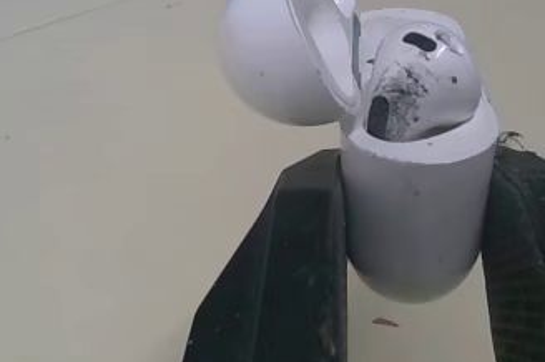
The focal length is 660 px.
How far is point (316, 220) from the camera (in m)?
0.07
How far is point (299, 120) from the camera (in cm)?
7.7
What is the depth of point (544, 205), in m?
0.07
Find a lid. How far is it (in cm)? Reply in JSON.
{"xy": [289, 25], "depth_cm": 7.0}
